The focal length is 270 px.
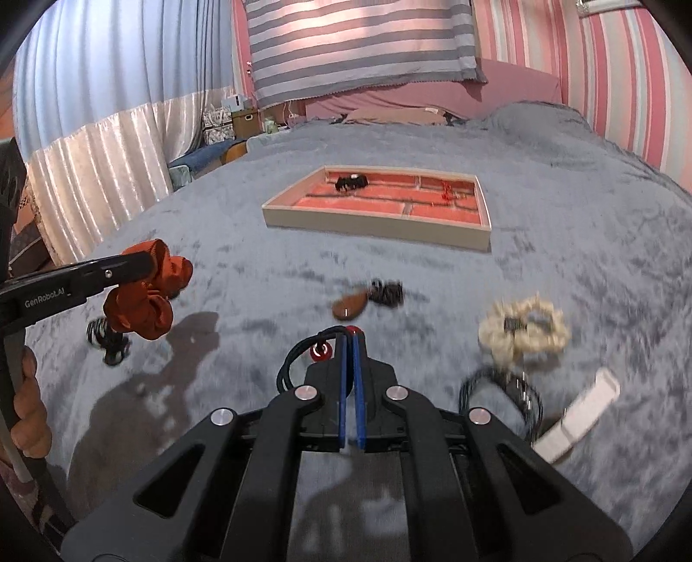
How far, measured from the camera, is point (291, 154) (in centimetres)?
87.7

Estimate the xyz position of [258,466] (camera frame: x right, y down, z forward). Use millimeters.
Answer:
(-20, 45, 49)

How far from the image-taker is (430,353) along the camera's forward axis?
203 millimetres

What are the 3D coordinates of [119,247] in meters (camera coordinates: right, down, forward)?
(-0.507, -0.062, 0.438)

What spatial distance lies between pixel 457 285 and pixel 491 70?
6.378ft

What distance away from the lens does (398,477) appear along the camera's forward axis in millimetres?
126

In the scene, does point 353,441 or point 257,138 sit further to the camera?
point 257,138

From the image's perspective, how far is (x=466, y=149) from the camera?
80.0 centimetres

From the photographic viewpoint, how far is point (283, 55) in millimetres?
1511

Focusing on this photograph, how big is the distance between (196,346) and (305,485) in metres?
0.165

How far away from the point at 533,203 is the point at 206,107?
237.1cm

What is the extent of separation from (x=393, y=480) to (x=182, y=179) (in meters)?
1.954

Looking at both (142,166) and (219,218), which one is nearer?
(219,218)

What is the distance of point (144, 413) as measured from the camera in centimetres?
16.0

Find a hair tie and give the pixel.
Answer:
[303, 359]

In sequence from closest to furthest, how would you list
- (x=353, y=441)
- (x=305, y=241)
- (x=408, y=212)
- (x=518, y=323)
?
(x=353, y=441) < (x=518, y=323) < (x=305, y=241) < (x=408, y=212)

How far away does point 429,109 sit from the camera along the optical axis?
1513 millimetres

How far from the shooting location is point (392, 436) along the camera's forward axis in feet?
0.211
